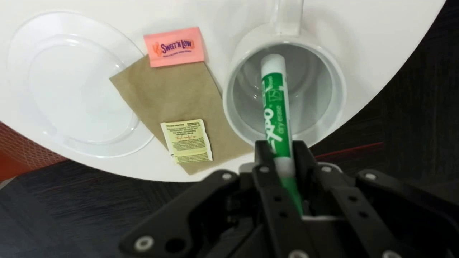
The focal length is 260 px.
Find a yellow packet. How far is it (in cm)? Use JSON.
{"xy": [188, 141], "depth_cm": 34.1}
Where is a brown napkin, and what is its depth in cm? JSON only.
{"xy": [179, 96], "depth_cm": 31.2}
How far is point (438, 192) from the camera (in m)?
1.266
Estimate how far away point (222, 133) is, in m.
0.338
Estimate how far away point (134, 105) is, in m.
0.315
